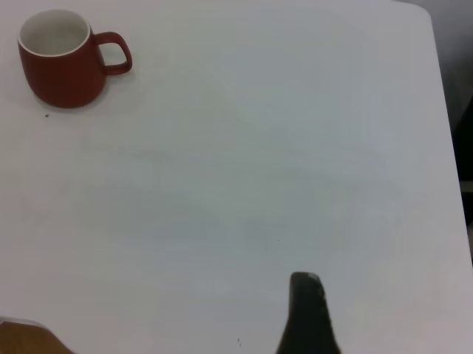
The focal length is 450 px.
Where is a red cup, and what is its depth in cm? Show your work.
Location: (66, 71)
Edge pixels: (29, 85), (93, 32)
Size in the image = √((93 − 29)² + (85 − 32)²) = 83 px
Physical size ≈ 9.9 cm
Distance = focal length × physical size / size in the image = 450 × 9.9 / 83 = 53.7 cm
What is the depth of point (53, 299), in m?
0.451
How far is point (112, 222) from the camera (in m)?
0.497
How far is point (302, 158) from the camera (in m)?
0.557
